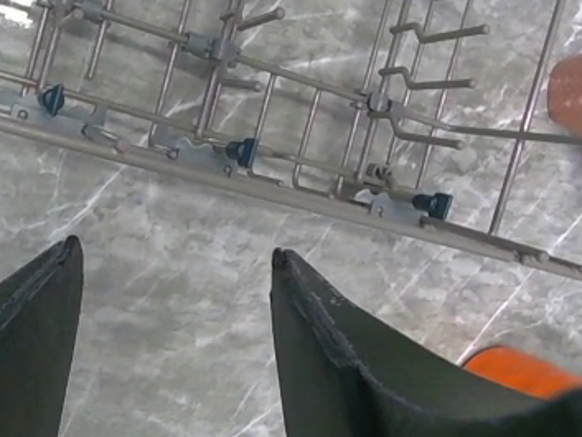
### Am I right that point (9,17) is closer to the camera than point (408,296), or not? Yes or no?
yes

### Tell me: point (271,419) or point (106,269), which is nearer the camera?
Point (106,269) is the nearer one.

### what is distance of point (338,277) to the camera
Its depth is about 44.4 centimeters.

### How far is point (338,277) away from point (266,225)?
Straight line: 6.7 centimeters.

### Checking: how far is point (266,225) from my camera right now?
41.2 centimeters, roughly.

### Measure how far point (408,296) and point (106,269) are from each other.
Close to 21.6 centimeters.

